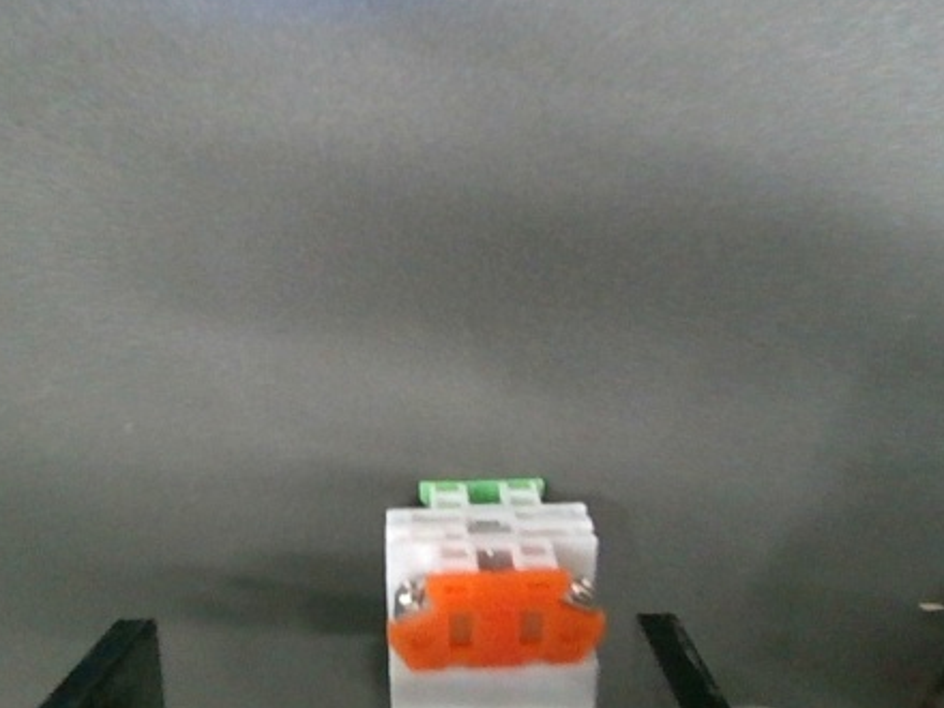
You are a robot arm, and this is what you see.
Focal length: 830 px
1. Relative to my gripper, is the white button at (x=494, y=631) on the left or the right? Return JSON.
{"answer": "right"}
